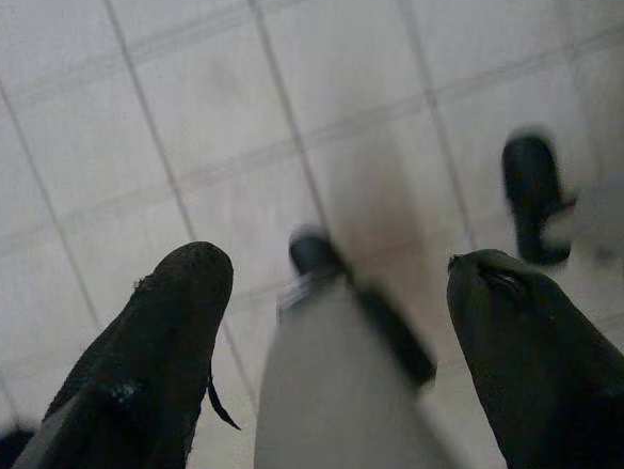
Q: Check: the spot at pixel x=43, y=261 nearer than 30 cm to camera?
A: No.
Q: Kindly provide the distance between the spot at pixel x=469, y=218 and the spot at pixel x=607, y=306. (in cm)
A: ~24.6 cm.
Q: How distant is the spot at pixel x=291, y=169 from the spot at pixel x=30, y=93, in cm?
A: ~39.8 cm.
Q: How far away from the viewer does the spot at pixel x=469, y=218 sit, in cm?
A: ~63.1 cm.
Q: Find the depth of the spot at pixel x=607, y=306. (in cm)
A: ~64.5 cm.
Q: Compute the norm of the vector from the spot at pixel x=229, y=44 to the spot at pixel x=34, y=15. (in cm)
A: ~28.1 cm.
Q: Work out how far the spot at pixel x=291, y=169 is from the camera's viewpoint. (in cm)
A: ~62.5 cm.
